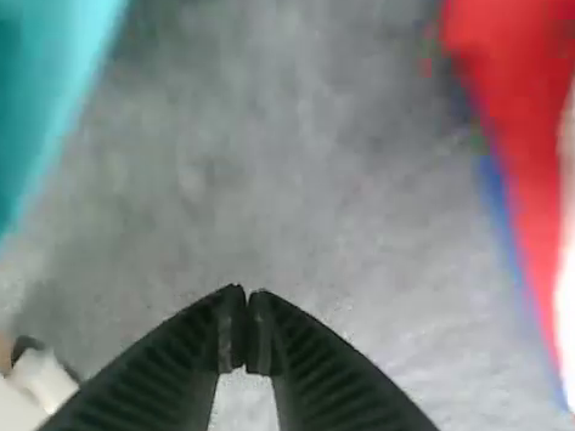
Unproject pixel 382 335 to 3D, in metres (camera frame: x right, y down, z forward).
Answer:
(0.035, 0.045, 0.204)

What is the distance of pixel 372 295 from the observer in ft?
0.65

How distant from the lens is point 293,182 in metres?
0.18

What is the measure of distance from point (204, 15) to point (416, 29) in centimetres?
6.0

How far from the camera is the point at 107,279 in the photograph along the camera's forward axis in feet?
0.63

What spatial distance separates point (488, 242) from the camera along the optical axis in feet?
0.61

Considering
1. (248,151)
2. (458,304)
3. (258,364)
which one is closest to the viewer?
(258,364)

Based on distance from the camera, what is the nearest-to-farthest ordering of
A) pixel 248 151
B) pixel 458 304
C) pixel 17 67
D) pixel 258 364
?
pixel 258 364, pixel 17 67, pixel 248 151, pixel 458 304

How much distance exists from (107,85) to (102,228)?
4.8 cm

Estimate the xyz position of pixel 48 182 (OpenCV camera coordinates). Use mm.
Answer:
(-76, -10, 175)

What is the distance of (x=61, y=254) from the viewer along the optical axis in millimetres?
186

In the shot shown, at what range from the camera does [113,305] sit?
0.20 metres

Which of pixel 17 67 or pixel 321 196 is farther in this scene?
pixel 321 196

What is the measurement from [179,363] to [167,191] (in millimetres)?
85

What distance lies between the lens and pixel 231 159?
0.17 metres

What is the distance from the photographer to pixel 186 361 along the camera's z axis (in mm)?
104

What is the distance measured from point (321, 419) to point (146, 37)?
0.383 ft

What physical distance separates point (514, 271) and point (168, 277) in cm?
12.1

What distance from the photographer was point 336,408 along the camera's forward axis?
0.09 m

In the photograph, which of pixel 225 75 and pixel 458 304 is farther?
pixel 458 304

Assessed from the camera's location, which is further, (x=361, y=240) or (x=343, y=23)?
(x=361, y=240)

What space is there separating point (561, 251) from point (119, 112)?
13.5 cm

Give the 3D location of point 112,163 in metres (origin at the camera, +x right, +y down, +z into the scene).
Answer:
(-0.055, -0.016, 0.173)
